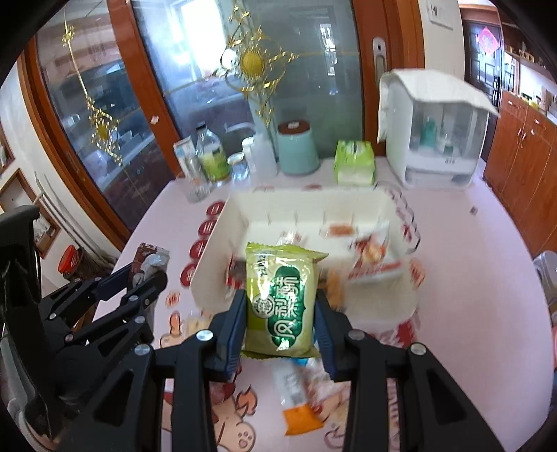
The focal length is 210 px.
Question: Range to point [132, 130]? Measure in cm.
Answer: 61.0

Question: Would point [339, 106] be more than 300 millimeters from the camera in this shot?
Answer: Yes

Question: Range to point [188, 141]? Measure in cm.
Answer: 60.4

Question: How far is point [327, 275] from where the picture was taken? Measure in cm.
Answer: 31.5

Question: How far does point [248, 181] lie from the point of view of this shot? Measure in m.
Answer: 0.607

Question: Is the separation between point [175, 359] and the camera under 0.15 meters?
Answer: Yes

